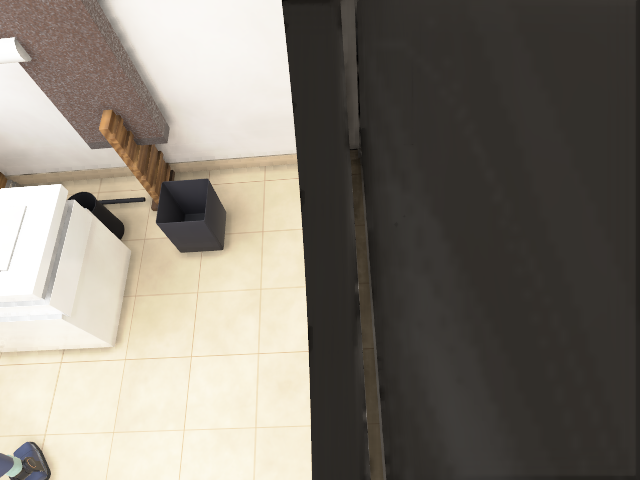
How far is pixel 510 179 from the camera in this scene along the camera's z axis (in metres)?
0.175

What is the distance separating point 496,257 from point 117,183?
2.657 metres

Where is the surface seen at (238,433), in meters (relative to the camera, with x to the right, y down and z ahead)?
(-0.331, 0.785, 1.938)

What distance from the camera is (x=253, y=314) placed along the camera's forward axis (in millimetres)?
2161

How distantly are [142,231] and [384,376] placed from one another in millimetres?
1557

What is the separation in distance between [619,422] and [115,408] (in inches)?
88.22

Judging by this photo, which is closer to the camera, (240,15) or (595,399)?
(595,399)

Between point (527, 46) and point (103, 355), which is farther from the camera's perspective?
point (103, 355)

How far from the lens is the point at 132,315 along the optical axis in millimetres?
2215

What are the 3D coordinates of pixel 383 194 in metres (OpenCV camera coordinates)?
(0.121, -0.087, 0.913)

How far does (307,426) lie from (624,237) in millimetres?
1974

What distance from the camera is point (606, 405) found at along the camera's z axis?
11.6 centimetres

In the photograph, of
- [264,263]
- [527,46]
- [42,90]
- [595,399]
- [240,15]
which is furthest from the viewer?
[264,263]

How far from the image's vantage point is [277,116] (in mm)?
2197

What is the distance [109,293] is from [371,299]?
117.3cm

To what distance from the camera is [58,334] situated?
1960 mm

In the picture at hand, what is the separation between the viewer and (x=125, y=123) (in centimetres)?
204.0

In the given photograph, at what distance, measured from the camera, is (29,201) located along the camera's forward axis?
1.777 m

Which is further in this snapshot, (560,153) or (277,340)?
(277,340)

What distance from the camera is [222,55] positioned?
1878 mm

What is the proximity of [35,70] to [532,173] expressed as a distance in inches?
81.11

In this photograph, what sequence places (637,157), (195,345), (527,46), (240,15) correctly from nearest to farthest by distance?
(637,157) < (527,46) < (240,15) < (195,345)

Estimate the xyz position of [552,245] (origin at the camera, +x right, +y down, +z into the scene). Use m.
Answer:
(0.069, 0.002, 0.141)
